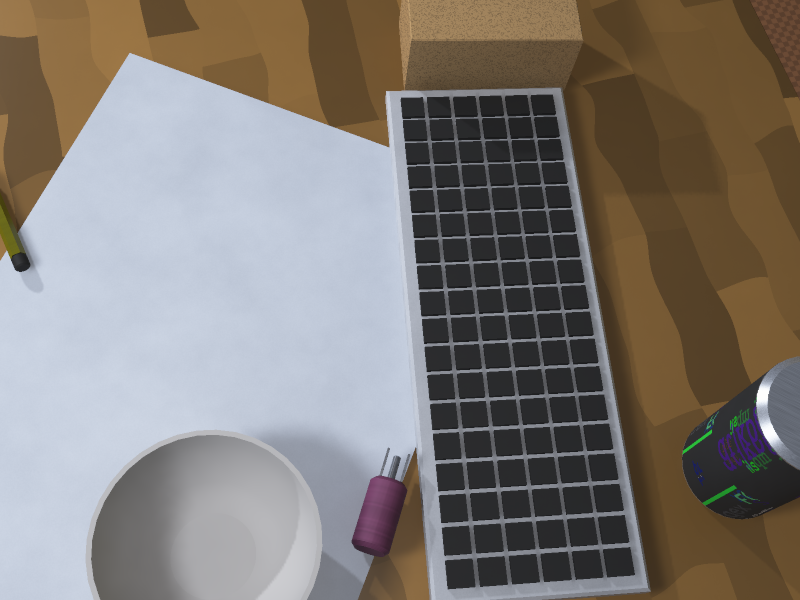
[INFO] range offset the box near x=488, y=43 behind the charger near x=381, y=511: 10.8 cm
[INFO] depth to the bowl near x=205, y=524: 56.8 cm
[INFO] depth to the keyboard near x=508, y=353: 61.5 cm
